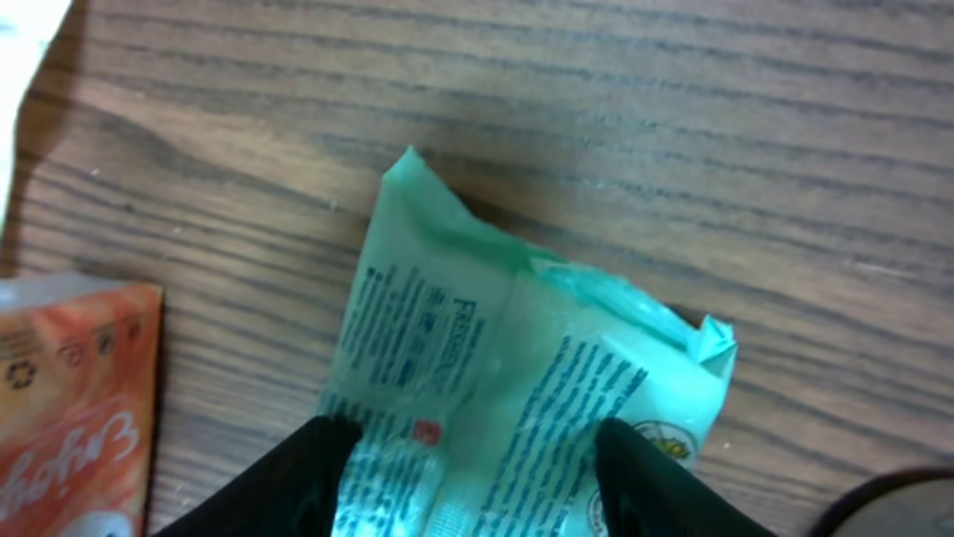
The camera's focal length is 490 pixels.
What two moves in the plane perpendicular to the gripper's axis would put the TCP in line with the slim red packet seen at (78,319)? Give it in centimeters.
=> 7.6 cm left / 2.3 cm up
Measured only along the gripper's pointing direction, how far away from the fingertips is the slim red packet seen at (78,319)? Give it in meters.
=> about 0.008 m
